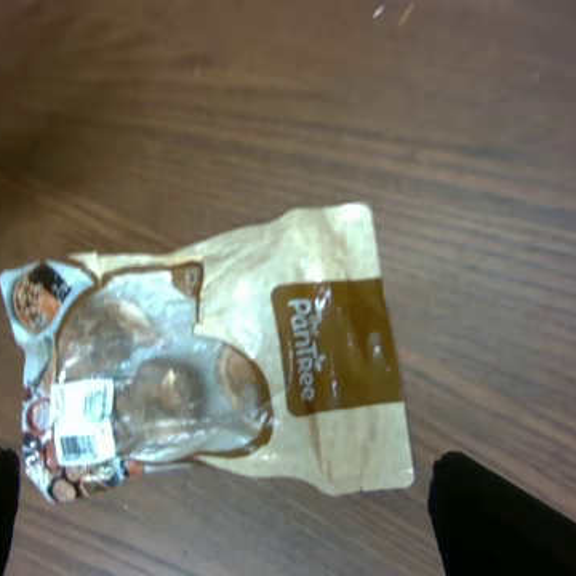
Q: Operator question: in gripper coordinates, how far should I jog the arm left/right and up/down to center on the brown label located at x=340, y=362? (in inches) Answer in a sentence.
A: The alignment correction needed for the brown label located at x=340, y=362 in the tool frame is 2.4 in right and 3.3 in down.
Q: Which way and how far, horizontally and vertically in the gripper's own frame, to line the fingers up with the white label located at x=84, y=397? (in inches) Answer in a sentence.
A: The alignment correction needed for the white label located at x=84, y=397 in the gripper frame is 3.3 in left and 4.4 in down.
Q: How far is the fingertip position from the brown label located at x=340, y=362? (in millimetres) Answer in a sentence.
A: The straight-line distance between the gripper tips and the brown label located at x=340, y=362 is 199 mm.
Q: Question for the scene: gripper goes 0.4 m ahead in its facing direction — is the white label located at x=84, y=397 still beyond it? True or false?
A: False.
